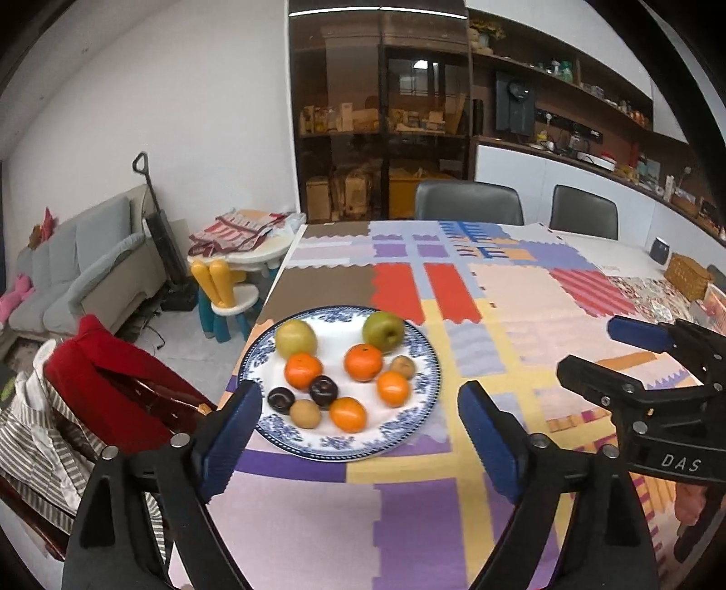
[request] Which is farther away in this picture, point 190,328 or the blue-and-white plate near 427,386?
[reply] That's point 190,328.
[request] Let me know the depth of point 141,247.
[reply] 4.6 feet, roughly.
[request] What's the distance from my viewpoint to point 171,263?
[reply] Maybe 5.1 feet.
[request] By how much does the camera's distance to point 482,273 exceed its distance to point 468,420?
[reply] About 1.3 feet.
[request] Can you estimate how far point 163,342 is from the blue-and-white plate near 427,386?
[reply] Straight line: 5.6 feet.
[request] Report the depth value at point 303,188.
[reply] The camera is 4.2 feet from point 303,188.
